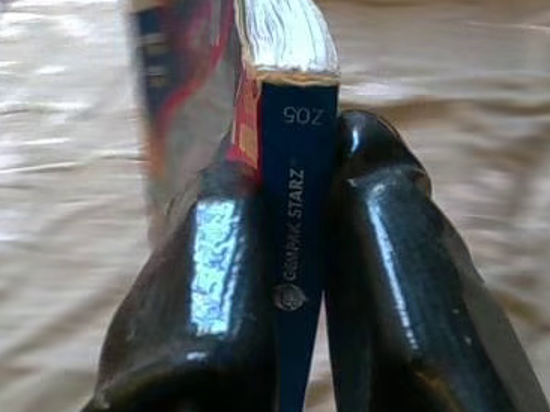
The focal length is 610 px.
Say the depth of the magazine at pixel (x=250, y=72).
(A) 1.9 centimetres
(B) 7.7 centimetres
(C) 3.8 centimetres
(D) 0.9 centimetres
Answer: (B) 7.7 centimetres
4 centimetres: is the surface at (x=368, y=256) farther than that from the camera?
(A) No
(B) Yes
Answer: (B) Yes
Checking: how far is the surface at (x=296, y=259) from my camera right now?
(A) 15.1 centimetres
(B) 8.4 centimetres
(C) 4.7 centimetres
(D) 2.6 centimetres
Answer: (B) 8.4 centimetres
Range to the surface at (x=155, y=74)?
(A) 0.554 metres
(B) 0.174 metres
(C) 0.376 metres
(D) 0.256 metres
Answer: (B) 0.174 metres
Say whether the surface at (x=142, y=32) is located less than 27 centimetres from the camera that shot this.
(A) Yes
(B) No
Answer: (A) Yes
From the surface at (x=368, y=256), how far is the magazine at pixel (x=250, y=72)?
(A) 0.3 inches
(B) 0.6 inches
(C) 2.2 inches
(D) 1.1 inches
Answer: (D) 1.1 inches
